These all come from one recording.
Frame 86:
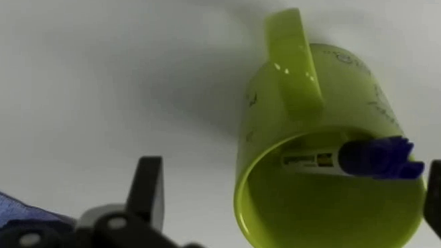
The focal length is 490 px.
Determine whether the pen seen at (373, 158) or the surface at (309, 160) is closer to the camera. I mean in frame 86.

the pen seen at (373, 158)

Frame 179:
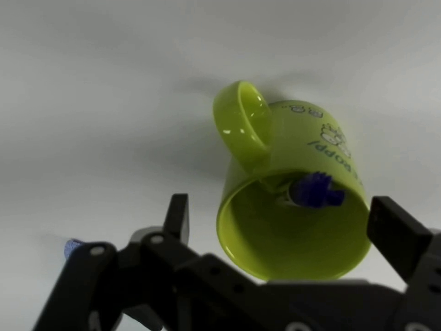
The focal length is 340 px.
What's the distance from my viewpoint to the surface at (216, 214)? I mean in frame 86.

approx. 368 mm

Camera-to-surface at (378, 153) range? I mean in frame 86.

approx. 192 mm

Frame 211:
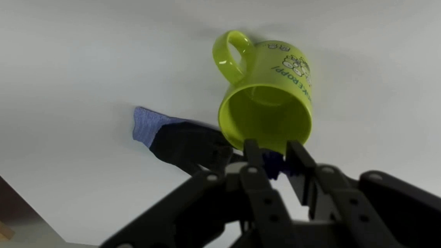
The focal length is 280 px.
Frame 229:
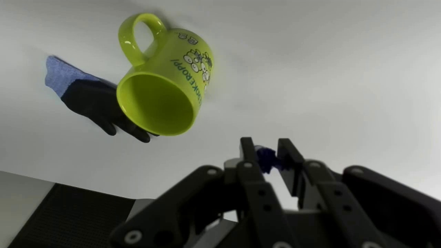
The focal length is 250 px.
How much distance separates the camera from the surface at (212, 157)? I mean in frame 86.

approx. 341 mm

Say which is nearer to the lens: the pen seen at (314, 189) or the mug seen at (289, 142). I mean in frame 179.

the pen

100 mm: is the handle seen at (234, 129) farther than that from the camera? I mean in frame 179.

yes

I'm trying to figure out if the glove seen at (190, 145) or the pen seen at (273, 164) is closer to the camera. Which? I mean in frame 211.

the pen

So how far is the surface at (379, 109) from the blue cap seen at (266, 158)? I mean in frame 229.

approx. 263 mm

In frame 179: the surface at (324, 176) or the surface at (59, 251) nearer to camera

the surface at (324, 176)

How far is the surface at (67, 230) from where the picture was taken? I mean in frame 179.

approx. 365 mm

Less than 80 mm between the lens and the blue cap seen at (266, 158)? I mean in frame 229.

no

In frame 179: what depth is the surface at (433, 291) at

approx. 85 mm

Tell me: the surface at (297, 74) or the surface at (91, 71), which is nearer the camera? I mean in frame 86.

the surface at (297, 74)

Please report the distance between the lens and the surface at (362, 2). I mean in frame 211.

approx. 272 mm

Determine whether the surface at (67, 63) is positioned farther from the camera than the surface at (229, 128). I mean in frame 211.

yes

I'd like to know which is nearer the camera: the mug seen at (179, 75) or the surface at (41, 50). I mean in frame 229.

the mug seen at (179, 75)

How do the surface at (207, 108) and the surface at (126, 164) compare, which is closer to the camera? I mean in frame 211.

the surface at (207, 108)

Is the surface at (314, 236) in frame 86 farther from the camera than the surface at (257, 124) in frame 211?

no

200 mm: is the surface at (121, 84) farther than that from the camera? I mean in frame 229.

yes

